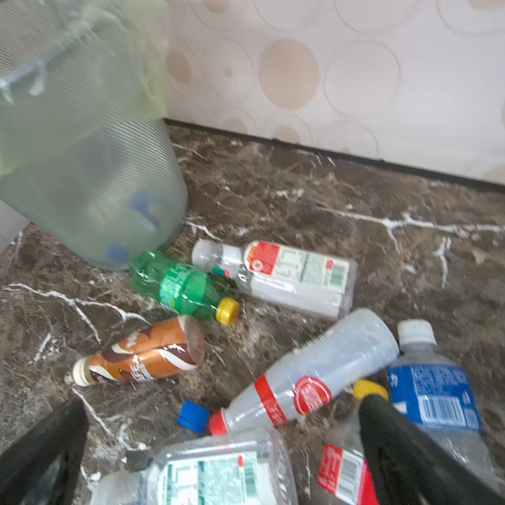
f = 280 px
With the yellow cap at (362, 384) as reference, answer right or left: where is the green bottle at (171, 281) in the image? left
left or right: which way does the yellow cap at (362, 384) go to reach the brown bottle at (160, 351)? left
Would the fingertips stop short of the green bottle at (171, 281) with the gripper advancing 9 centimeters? Yes
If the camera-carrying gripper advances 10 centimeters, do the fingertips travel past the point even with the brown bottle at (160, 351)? No
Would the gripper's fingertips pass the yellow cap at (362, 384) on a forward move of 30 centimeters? Yes
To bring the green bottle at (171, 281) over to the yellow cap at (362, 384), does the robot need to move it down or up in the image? down
